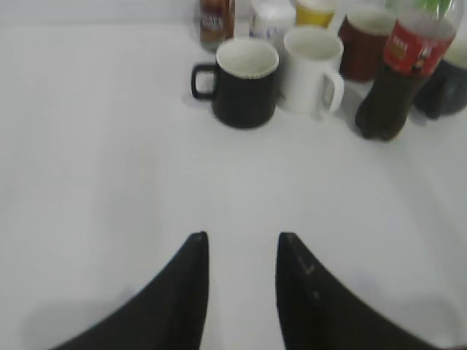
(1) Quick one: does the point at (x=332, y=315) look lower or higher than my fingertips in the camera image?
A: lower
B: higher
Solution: A
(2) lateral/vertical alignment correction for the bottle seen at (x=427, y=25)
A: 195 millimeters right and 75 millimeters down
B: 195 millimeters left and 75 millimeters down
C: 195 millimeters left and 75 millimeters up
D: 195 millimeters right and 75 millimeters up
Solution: D
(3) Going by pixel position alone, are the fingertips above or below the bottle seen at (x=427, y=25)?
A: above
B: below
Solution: B
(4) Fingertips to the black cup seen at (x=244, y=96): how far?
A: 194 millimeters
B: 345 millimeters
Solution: B
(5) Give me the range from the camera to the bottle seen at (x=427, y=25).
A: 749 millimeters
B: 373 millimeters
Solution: B
